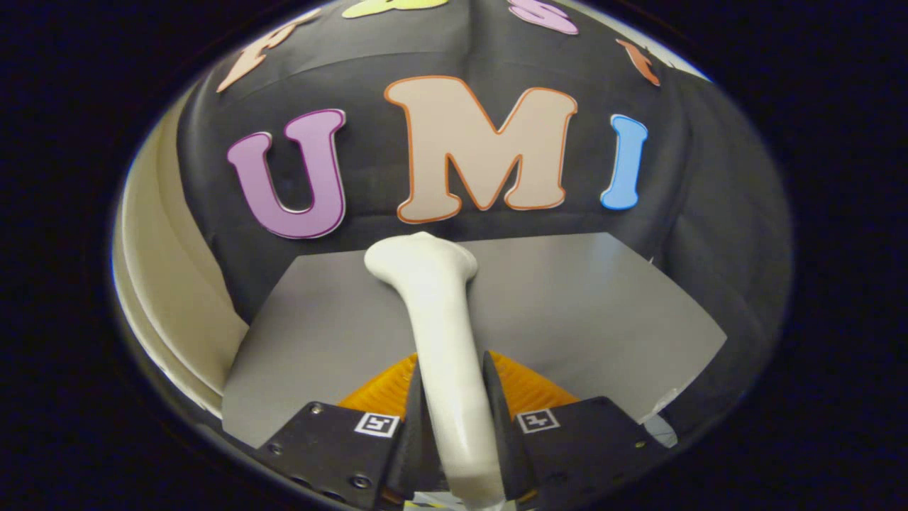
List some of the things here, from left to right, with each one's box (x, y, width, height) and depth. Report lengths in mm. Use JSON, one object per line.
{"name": "purple letter U", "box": [227, 109, 118, 129], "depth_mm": 268}
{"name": "orange letter", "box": [385, 76, 192, 148], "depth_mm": 312}
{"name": "blue letter I", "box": [600, 114, 48, 96], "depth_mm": 465}

